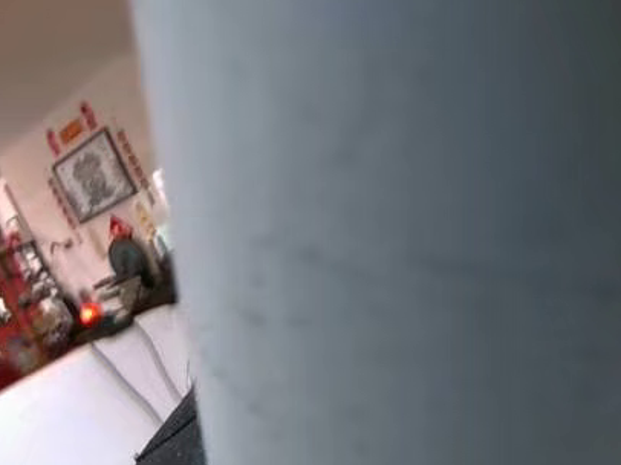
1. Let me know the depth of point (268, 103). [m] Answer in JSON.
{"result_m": 0.045}
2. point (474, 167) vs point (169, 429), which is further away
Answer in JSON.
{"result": "point (169, 429)"}
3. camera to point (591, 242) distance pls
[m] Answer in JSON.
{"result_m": 0.043}
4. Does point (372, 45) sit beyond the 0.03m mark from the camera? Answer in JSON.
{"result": true}
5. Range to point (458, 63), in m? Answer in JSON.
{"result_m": 0.040}
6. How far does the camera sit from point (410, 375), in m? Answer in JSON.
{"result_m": 0.048}
